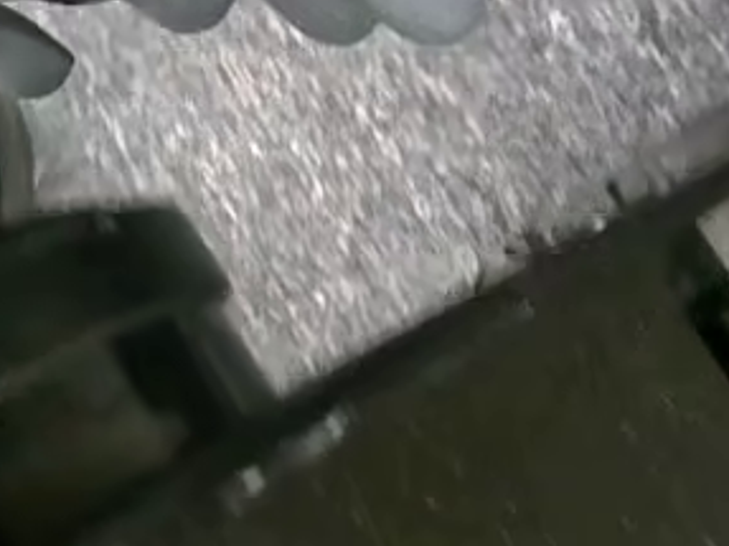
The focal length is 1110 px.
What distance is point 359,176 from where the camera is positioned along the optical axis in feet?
2.31

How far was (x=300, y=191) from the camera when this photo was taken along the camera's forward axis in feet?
2.38

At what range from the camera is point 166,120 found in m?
0.76

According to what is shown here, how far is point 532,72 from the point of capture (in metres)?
0.64

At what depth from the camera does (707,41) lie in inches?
23.69

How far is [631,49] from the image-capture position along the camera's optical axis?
2.028 ft

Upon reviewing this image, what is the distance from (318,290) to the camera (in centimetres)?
73.6

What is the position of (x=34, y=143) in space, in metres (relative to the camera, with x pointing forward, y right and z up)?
(0.815, -0.253, 0.099)

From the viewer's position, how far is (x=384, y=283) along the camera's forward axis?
71.4 centimetres

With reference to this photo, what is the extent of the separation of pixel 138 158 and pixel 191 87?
0.07m

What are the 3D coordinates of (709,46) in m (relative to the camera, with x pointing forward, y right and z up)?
(0.602, 0.173, 0.115)

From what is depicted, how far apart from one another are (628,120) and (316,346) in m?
0.25

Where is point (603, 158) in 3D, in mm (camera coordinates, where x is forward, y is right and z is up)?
(638, 128, 63)

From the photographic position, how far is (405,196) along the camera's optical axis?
69.4 centimetres
